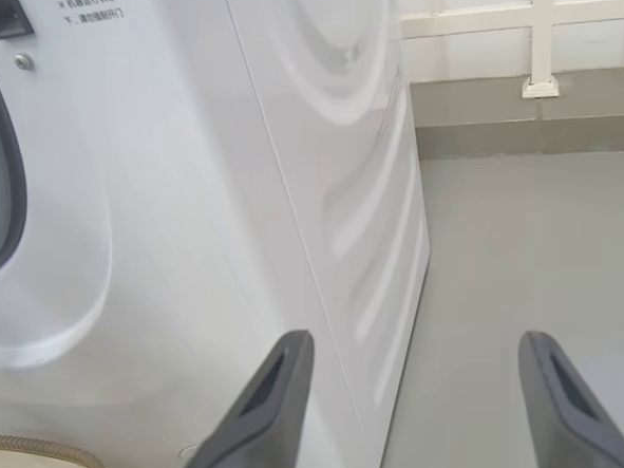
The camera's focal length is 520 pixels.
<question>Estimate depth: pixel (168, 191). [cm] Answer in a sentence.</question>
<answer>The camera sees pixel (168, 191) at a depth of 28.1 centimetres.</answer>
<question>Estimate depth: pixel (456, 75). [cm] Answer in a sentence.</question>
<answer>The camera sees pixel (456, 75) at a depth of 105.7 centimetres.</answer>
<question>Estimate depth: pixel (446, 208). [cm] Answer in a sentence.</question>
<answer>The camera sees pixel (446, 208) at a depth of 87.2 centimetres.</answer>
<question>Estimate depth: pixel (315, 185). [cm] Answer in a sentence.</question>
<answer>The camera sees pixel (315, 185) at a depth of 35.3 centimetres.</answer>
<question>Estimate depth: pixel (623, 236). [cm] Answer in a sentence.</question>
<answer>The camera sees pixel (623, 236) at a depth of 68.9 centimetres.</answer>
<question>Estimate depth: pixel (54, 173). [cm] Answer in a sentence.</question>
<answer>The camera sees pixel (54, 173) at a depth of 32.6 centimetres.</answer>
